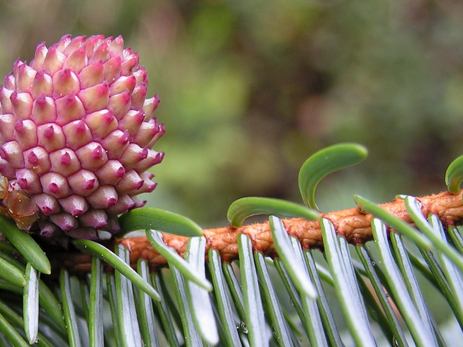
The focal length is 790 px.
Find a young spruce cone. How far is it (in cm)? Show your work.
Position in the image: (70, 139)
Edge pixels: (28, 228), (118, 37)
Size in the image = √((118 − 28)² + (228 − 37)²) = 211 px
True size ≈ 2.3 cm
Depth = focal length × true size ÷ size in the image = 790 × 2.3 ÷ 211 = 8.6 cm
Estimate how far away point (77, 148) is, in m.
0.085
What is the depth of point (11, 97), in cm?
8.6
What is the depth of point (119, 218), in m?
0.091
